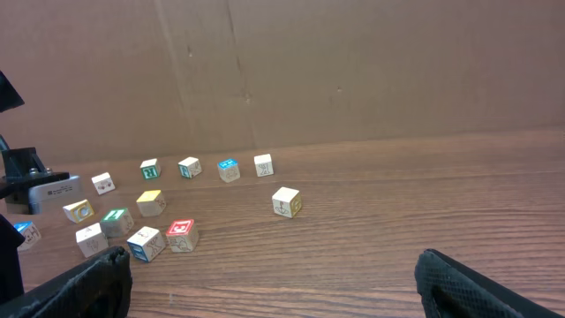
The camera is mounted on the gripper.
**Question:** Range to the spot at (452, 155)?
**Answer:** The distance from the camera to the spot at (452, 155) is 50.2 centimetres.

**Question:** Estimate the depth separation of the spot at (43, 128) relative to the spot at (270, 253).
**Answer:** The front-to-back separation from the spot at (270, 253) back to the spot at (43, 128) is 38.6 centimetres.

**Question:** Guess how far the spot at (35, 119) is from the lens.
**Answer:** Along the camera's viewing axis, the spot at (35, 119) is 73.0 centimetres out.

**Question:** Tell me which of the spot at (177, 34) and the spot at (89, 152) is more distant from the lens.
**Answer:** Out of the spot at (177, 34) and the spot at (89, 152), the one further from the camera is the spot at (89, 152).

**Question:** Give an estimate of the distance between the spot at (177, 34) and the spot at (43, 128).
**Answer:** The spot at (43, 128) lies at a distance from the spot at (177, 34) of about 47.1 centimetres.

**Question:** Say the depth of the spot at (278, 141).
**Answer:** The z-distance from the camera to the spot at (278, 141) is 64.7 centimetres.

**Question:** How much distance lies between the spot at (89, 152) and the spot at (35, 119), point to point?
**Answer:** Between the spot at (89, 152) and the spot at (35, 119), the distance is 15.5 centimetres.

